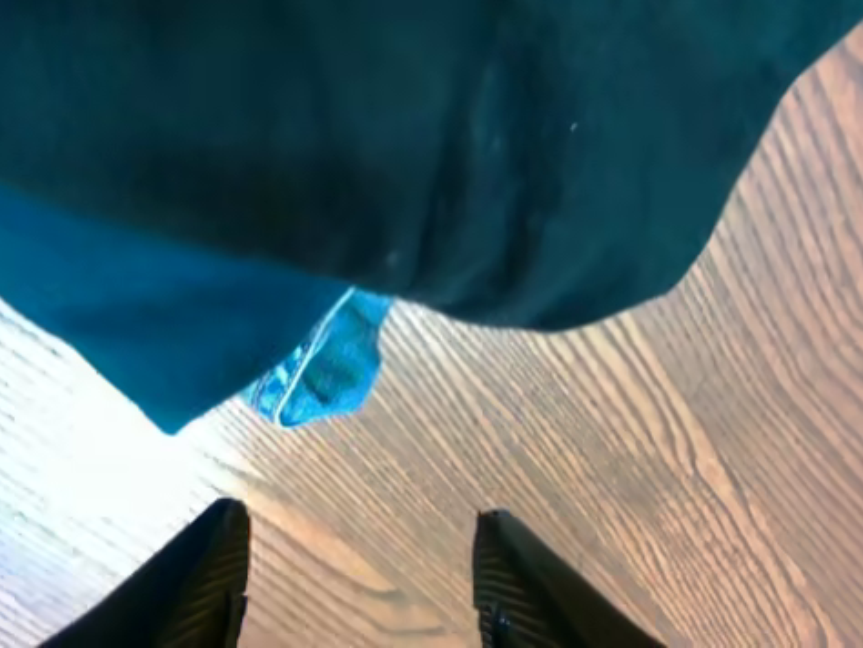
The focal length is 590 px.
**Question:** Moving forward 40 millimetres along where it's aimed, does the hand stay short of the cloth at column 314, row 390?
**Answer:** yes

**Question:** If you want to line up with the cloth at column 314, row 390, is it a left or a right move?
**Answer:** To bring the tool in line with the cloth at column 314, row 390, nudge it left.

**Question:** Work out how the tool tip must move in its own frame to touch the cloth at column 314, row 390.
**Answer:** The hand-frame displacement from the fingertips to the cloth at column 314, row 390 is 16 millimetres to the left, 34 millimetres down and 94 millimetres forward.

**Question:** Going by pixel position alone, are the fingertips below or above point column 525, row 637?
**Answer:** The fingertips appear above point column 525, row 637 in the photo.

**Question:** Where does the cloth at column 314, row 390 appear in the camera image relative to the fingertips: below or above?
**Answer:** The cloth at column 314, row 390 appears above the fingertips in the camera image.

